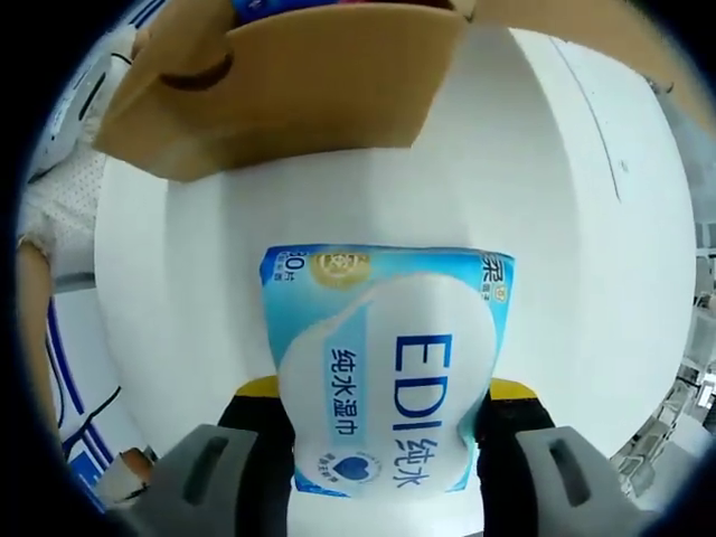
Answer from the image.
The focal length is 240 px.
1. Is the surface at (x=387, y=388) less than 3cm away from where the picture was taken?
no
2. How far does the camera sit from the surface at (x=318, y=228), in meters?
0.121
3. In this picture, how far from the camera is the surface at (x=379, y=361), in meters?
0.066
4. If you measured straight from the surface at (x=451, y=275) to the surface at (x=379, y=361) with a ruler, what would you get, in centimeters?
3.4
